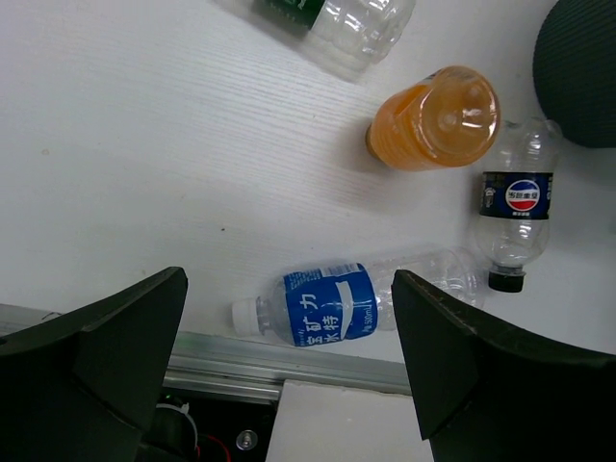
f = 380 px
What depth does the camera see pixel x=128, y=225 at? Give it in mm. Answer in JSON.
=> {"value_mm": 312}
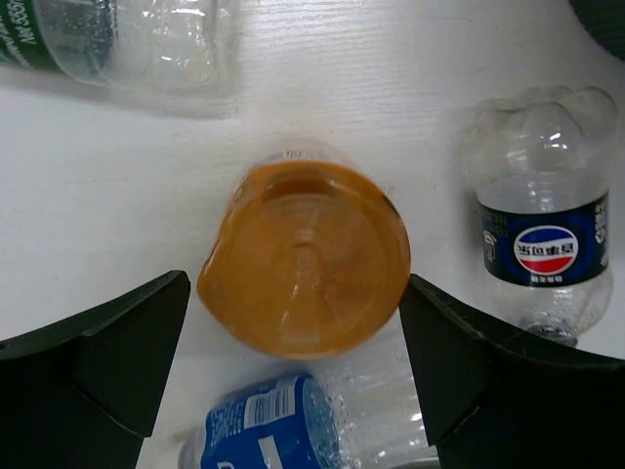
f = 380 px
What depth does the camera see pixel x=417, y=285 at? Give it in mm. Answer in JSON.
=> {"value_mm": 128}
